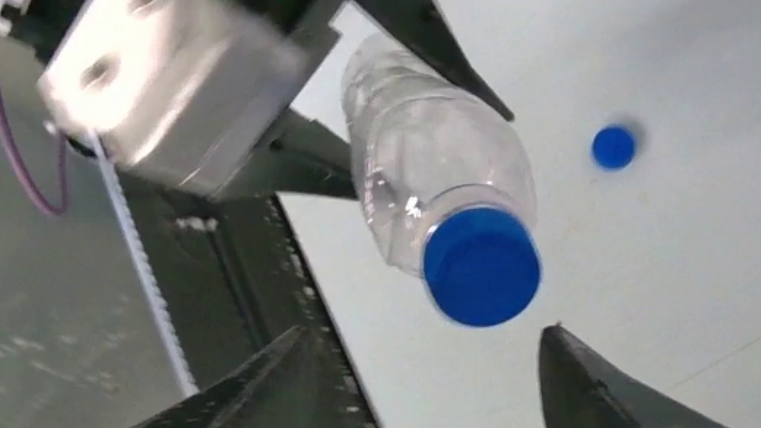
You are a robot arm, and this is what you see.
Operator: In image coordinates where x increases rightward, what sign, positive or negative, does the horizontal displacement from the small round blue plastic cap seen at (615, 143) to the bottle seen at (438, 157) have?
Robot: negative
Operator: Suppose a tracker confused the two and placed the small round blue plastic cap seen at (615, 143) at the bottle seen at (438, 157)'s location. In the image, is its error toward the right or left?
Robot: left
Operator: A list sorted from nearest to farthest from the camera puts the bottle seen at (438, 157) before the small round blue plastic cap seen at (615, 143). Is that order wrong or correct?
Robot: correct
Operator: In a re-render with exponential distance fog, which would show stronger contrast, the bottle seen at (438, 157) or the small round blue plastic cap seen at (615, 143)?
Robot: the bottle
